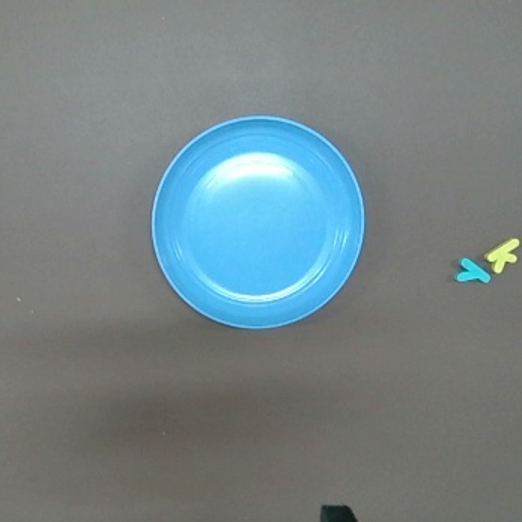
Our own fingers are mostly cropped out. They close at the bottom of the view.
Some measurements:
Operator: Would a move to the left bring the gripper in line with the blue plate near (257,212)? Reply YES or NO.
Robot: NO
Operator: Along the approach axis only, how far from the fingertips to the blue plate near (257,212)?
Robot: around 406 millimetres
